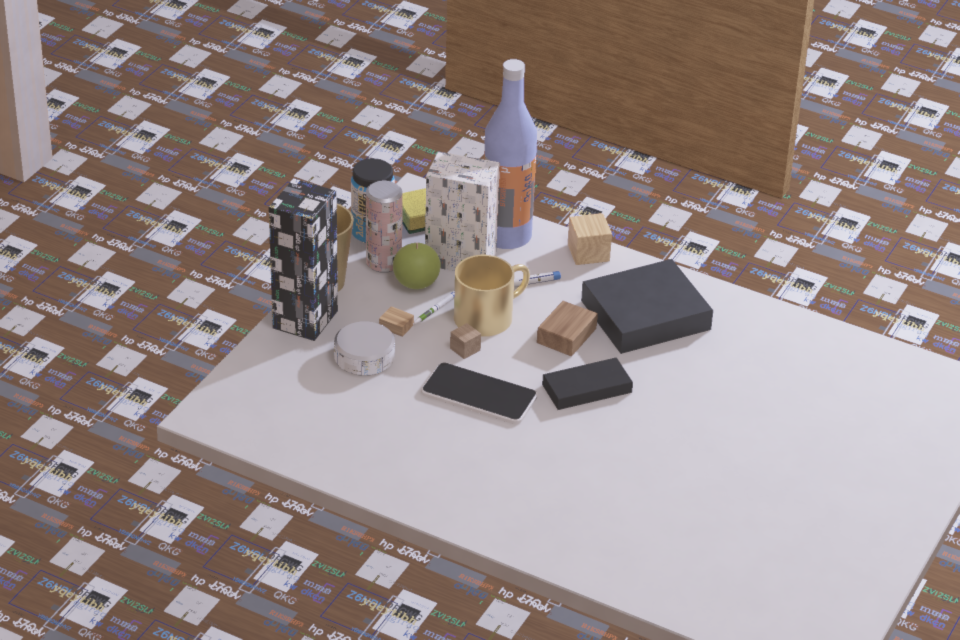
Prompt: I need to know: is the pen @ <435, 308> over 2.1 m from the camera?
Response: yes

Prompt: Let me know the depth of the bottle @ <513, 159>. Give it in m.
Response: 3.56 m

Prompt: In three-dimensional space, how far apart are the spot at pixel <495, 281> and the bottle @ <513, 159> in m?
Response: 0.18 m

Prompt: What's the camera depth reading for the box @ <647, 305> in m?
Response: 3.51 m

Prompt: Give me the depth of the spot at pixel <501, 230>. Give it in m.
Response: 3.64 m

Prompt: Is the gap between the camera and the spot at pixel <478, 179> smaller than 1.5 m?
Response: no

